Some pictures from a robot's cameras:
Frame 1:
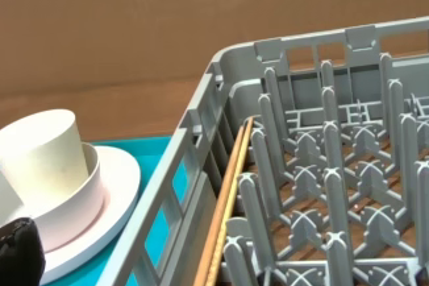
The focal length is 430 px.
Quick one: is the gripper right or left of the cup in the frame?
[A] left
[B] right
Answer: B
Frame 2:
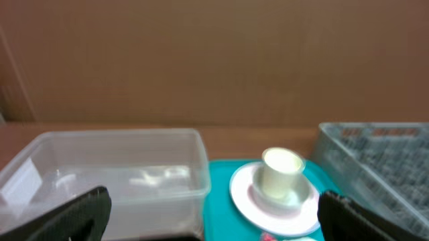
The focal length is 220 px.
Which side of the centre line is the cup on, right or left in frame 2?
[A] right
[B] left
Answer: A
